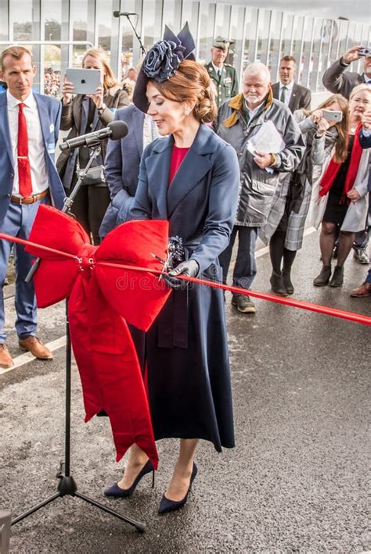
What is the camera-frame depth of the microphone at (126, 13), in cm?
934.4
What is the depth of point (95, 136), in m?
2.895
